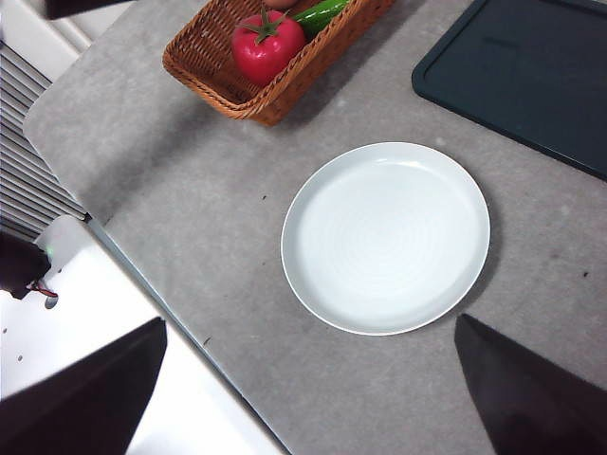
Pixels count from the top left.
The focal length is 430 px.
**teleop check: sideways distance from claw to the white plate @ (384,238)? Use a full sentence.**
Lining my fingers up with the white plate takes a sideways move of 2.6 inches right.

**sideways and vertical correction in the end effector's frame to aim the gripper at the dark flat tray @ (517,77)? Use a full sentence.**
The sideways and vertical offset from the gripper's axis to the dark flat tray @ (517,77) is 7.7 inches right and 2.2 inches up.

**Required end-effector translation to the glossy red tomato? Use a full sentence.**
The three-part move needed to put the fingertips on the glossy red tomato is 1.9 inches left, 3.3 inches up and 15.5 inches forward.

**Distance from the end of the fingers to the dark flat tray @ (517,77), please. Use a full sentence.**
Distance from the claw tips to the dark flat tray is estimated at 15.2 inches.

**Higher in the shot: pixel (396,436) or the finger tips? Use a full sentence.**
The finger tips are higher in the shot.

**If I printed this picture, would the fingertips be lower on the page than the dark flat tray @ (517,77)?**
Yes.

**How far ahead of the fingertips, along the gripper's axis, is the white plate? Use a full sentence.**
The approach depth from the fingertips to the white plate is about 10.1 inches.

